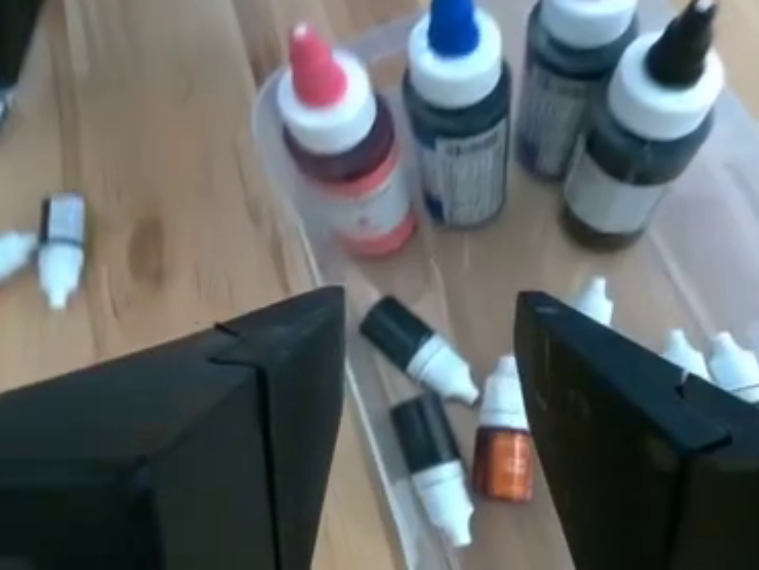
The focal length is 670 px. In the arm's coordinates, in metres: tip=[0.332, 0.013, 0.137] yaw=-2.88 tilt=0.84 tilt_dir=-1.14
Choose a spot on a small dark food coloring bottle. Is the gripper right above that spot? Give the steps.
Small dark food coloring bottle: pixel (653, 121)
Where the gripper would land: (478, 432)
Gap right in the image ≈ 0.056 m
Gap up in the image ≈ 0.070 m
Image right, in the arm's axes = (cos(yaw), sin(yaw)) = (cos(-2.88), sin(-2.88)) = (-0.966, -0.259)
Image up, in the arm's axes = (-sin(yaw), cos(yaw)) = (0.259, -0.966)
Move = gap right · image right + gap up · image up = 0.056 · (-0.966, -0.259) + 0.070 · (0.259, -0.966) = (-0.036, -0.082) m
Goal = tip + move = (0.332, 0.013) + (-0.036, -0.082) = (0.296, -0.069) m
Length of the move = √((-0.036)² + (-0.082)²) = 0.090 m
Lined up (within 0.02 m)? 0.090 ≥ 0.02, so no
